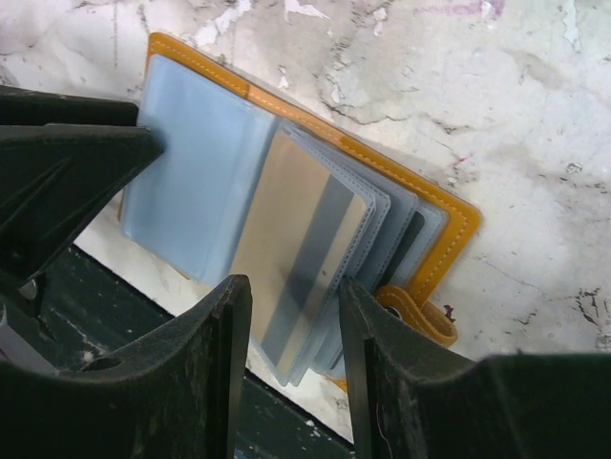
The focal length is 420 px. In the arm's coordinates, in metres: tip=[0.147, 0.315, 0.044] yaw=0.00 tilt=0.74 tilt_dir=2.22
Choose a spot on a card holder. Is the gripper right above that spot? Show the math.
Card holder: pixel (270, 200)
Going straight down, the gripper lands at: (304, 276)
Gap right in the picture ≈ -0.019 m
Gap up in the picture ≈ 0.026 m
Picture right, in the arm's axes = (cos(yaw), sin(yaw)) = (cos(0.00), sin(0.00)) = (1.000, 0.000)
Picture up, in the arm's axes = (-sin(yaw), cos(yaw)) = (0.000, 1.000)
Move = gap right × picture right + gap up × picture up = -0.019 × (1.000, 0.000) + 0.026 × (0.000, 1.000) = (-0.019, 0.026) m
Goal = tip + move = (0.147, 0.315) + (-0.019, 0.026) = (0.128, 0.341) m
Distance to move = √((-0.019)² + 0.026²) = 0.032 m
Lined up (within 0.02 m)? 0.032 ≥ 0.02, so no
